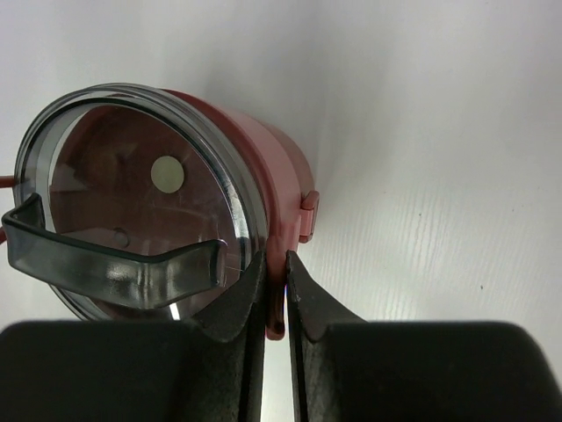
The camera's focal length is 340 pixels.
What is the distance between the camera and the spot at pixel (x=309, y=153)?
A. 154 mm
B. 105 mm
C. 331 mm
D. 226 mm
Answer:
C.
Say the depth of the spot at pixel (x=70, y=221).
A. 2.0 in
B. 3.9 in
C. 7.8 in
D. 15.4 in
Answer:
C.
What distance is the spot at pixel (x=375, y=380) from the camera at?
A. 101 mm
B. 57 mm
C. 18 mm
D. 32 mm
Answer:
D.
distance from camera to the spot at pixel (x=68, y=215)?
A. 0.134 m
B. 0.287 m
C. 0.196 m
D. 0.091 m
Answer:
C.
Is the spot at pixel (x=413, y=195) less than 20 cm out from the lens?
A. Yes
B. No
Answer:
B.
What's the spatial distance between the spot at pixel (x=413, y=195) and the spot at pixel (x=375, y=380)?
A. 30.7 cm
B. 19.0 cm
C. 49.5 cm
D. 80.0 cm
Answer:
A.
